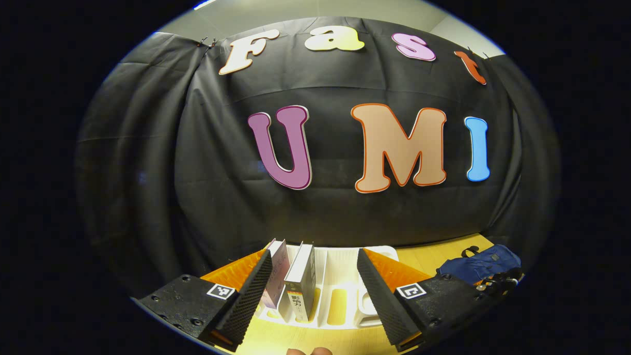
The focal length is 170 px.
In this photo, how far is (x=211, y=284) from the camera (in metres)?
0.064

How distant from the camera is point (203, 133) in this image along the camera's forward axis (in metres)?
0.527

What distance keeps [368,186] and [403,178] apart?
0.123m

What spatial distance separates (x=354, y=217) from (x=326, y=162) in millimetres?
249

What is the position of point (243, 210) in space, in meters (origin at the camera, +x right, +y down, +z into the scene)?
(-0.305, 0.159, 0.645)

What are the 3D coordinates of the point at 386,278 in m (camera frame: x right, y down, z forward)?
(0.050, 0.080, 0.088)

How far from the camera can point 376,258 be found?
119 millimetres

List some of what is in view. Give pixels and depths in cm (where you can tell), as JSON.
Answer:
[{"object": "white bookshelf", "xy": [341, 280], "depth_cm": 39.8}, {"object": "pinkish book", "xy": [277, 270], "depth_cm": 31.4}, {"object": "schoolbag", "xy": [480, 264]}, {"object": "white-spined book", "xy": [301, 280], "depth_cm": 23.2}]

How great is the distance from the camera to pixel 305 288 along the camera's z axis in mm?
255

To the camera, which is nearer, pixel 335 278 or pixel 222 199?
pixel 335 278

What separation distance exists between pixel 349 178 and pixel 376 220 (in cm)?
21.5

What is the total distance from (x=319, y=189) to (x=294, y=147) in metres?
0.187

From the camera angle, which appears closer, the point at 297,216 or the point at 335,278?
the point at 335,278

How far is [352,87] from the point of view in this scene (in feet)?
1.466

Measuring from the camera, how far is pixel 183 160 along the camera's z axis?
1.633 ft

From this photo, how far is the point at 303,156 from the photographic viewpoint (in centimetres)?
53.5

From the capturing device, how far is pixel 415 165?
471 mm

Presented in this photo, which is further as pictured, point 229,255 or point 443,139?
point 229,255
